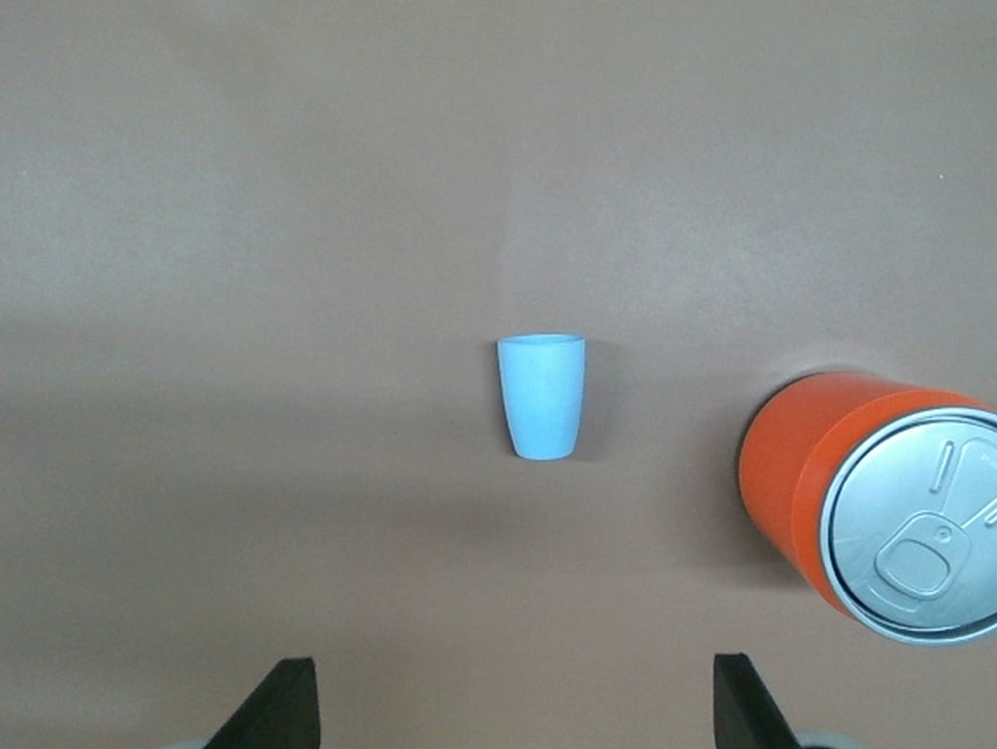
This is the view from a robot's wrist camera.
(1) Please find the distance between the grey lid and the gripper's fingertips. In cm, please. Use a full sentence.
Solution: From the fingertips, the distance to the grey lid comes to 39.0 centimeters.
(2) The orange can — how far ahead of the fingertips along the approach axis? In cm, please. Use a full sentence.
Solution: Looking down the gripper's axis, the fingertips are behind the orange can by 27.9 centimeters.
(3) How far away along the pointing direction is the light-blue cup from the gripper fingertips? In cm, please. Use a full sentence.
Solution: Depth-wise, along the approach, the light-blue cup lies in front of the fingers by 42.1 centimeters.
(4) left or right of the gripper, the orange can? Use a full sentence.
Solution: Horizontally, the orange can is offset from the gripper to the right.
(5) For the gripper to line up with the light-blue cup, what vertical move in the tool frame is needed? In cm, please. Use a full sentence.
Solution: Seen from the wrist camera, the light-blue cup sits off the gripper axis vertically, at 5.9 centimeters up.
